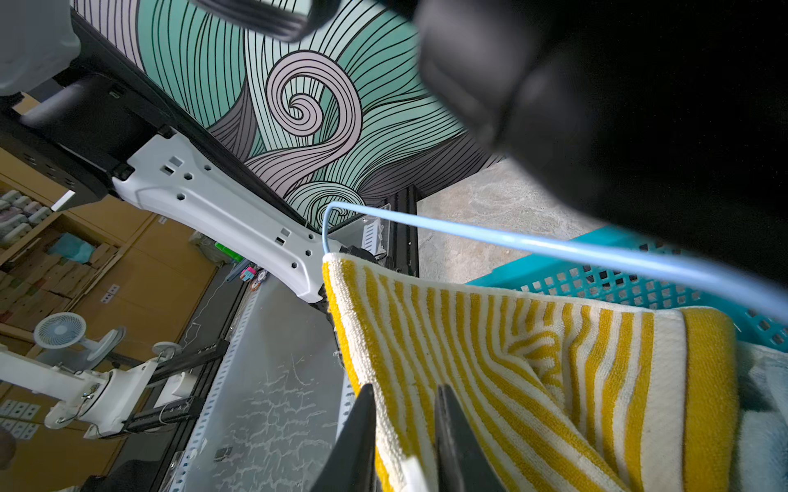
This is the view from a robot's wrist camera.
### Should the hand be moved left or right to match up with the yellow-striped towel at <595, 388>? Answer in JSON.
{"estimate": "right"}

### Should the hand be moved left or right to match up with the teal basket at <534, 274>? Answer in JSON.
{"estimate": "right"}

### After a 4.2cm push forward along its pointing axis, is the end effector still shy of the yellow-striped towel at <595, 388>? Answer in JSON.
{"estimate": true}

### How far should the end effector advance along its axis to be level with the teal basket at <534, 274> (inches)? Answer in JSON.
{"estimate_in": 5.8}

